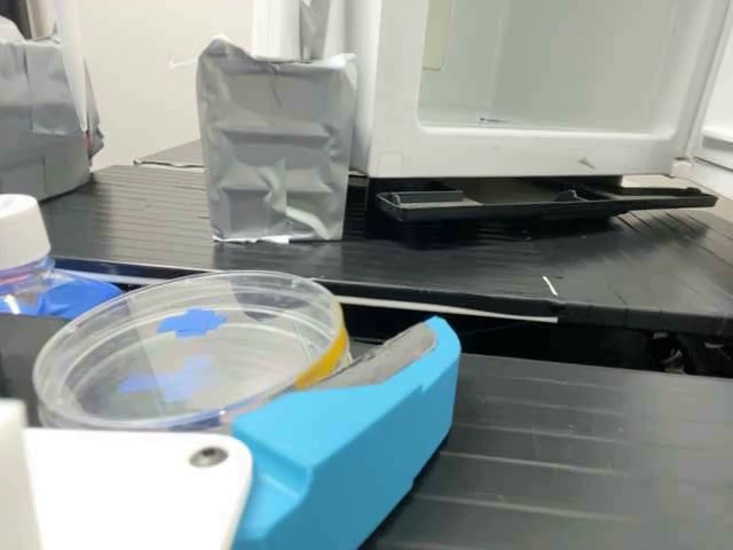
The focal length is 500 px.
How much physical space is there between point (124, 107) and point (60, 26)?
0.71m

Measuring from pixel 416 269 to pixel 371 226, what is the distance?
0.09m

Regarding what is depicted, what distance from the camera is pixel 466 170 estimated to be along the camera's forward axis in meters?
0.37

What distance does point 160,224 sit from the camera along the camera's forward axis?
353mm

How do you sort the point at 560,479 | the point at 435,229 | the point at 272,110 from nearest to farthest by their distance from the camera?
the point at 560,479, the point at 272,110, the point at 435,229

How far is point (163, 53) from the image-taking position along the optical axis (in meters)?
0.92

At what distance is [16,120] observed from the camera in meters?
0.35

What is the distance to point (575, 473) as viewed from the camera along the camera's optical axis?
0.480 ft

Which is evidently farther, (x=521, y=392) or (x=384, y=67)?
(x=384, y=67)

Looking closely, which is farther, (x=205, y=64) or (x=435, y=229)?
(x=435, y=229)

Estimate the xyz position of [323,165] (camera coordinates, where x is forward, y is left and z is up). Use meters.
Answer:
(0.321, 0.031, 0.070)

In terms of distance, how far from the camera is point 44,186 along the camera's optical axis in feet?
1.25

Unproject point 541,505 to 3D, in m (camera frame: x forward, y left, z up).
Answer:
(0.135, -0.045, -0.062)

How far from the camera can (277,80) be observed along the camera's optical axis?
11.69 inches

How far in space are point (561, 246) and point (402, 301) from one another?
0.15m

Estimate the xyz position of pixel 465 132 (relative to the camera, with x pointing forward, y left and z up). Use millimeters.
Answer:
(362, -68, 103)

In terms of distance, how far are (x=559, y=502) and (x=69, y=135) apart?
1.399 ft

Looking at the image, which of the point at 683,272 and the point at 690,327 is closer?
the point at 690,327

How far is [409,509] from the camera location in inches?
5.12

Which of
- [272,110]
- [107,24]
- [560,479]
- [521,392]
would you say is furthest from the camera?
[107,24]

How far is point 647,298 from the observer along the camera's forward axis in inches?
10.89

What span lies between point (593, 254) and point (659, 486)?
223mm

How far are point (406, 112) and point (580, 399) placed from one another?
0.739 ft
